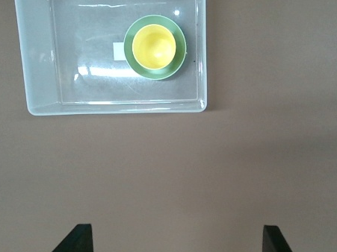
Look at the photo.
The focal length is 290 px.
**How far is the surface at x=145, y=116 located from the white label at x=119, y=50, in inches?**
5.8 inches

**How far is the surface at x=32, y=118 located from the surface at x=166, y=118, in inches?**
11.4 inches

**How far is the surface at x=317, y=2 located from the surface at x=216, y=10, in inches?**
8.0 inches

**How far is the surface at x=177, y=238 located from the surface at x=269, y=160, in inches?**
10.8 inches

**Report the depth value at the white label at x=119, y=50. In inches, please.**
24.0 inches

**please estimate depth for the surface at x=317, y=2
In inches, please.**
21.7 inches

**How far off is the surface at x=166, y=118 from whoever took this picture, in inches?**
24.3 inches

